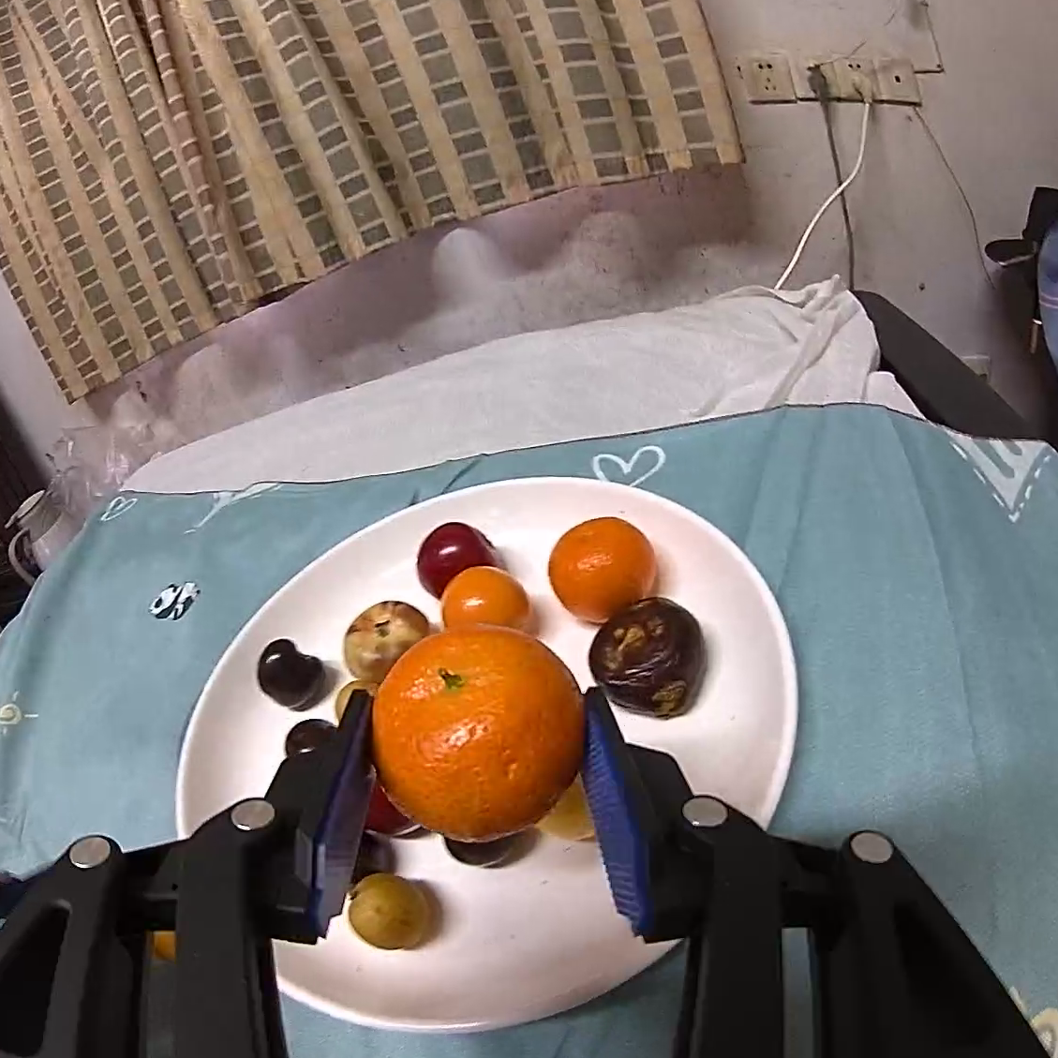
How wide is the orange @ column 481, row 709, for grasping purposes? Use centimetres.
4.0
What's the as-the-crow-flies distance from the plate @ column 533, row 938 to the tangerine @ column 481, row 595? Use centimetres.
13.7
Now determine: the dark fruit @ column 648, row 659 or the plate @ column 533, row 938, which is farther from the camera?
dark fruit
